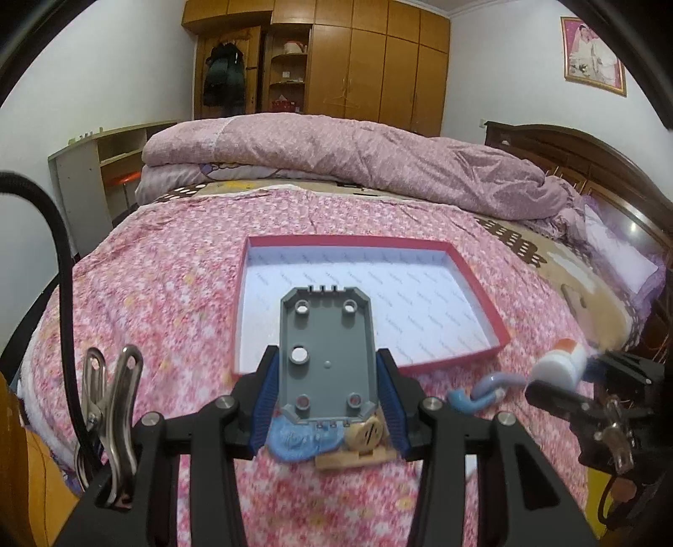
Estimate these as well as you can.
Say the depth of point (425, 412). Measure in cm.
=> 6.9 cm.
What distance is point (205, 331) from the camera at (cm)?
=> Roughly 22.8 cm from the viewpoint.
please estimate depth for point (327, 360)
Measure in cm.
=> 11.4 cm, roughly.
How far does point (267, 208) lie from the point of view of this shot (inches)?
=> 18.2 in from the camera.
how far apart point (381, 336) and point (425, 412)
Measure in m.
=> 0.186 m or so.
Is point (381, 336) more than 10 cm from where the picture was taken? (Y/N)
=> Y
